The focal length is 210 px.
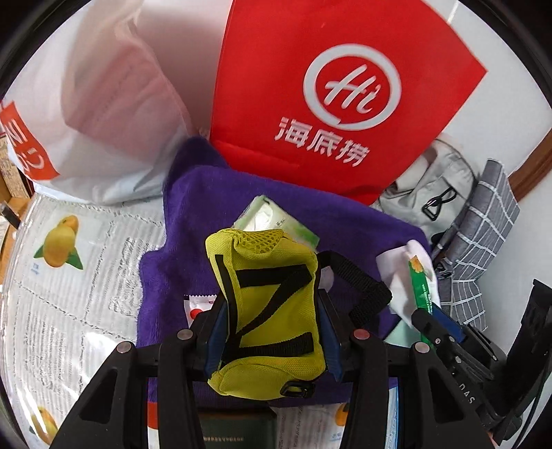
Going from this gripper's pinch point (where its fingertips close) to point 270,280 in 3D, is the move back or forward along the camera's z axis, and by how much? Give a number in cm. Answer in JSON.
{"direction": "back", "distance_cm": 2.1}

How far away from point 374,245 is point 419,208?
0.098 metres

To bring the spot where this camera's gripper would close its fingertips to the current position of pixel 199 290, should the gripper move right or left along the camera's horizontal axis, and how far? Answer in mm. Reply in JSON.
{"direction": "left", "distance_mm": 63}

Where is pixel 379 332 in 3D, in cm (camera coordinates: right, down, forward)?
(12.8, 11.0, 21.5)

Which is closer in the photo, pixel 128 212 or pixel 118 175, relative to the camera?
pixel 118 175

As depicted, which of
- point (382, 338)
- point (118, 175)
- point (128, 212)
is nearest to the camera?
point (118, 175)

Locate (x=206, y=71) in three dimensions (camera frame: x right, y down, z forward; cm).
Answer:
(-6.6, -16.9, 15.6)

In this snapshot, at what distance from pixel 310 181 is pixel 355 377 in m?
0.212

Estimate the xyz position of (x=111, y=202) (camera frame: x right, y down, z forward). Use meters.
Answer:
(-0.167, -0.039, 0.171)

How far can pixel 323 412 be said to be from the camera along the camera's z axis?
0.161m

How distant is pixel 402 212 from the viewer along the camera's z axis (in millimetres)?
280

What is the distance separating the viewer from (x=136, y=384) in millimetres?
53

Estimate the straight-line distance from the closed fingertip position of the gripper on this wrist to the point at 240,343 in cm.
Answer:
3.8

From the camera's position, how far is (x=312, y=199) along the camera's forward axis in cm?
23.0

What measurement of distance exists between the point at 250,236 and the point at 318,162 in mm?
141

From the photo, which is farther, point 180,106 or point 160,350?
point 180,106

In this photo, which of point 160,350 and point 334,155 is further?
point 334,155

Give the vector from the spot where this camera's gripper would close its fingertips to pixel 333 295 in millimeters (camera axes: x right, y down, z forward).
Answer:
(67, 26, 88)

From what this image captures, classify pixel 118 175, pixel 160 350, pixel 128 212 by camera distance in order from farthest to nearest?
1. pixel 128 212
2. pixel 118 175
3. pixel 160 350

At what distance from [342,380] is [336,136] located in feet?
0.639

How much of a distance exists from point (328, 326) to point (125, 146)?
18.8 cm

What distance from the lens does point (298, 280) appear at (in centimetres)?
11.1

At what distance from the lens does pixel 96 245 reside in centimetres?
16.4

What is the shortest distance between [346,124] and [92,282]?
0.287 meters

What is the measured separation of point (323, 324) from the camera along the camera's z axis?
0.095m

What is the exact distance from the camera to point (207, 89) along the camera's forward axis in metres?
0.171

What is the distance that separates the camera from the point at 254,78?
0.136 meters
